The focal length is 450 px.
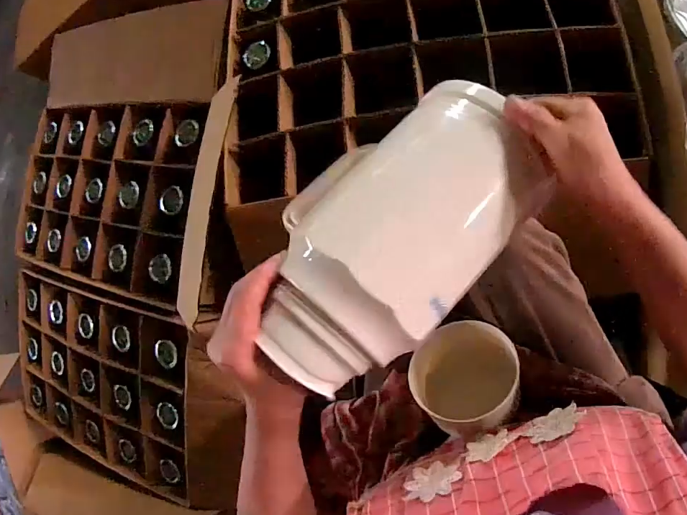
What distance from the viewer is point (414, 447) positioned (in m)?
0.428

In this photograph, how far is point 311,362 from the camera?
0.297 metres

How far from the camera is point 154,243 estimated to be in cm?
75.9

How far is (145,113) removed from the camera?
0.772m

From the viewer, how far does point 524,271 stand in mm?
386

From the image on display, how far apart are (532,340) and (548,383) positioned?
4.6 centimetres

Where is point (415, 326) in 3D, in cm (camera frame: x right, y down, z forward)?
(4.8, 4.7, 29.6)

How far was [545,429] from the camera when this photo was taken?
0.884 ft

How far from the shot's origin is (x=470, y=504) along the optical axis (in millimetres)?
243

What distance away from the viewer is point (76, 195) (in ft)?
2.672

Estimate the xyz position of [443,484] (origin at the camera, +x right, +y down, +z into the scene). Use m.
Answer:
(0.062, 0.153, 0.267)

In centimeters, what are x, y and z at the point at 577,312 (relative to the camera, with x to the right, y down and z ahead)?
(22.1, 5.3, 38.1)

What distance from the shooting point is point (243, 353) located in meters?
0.296
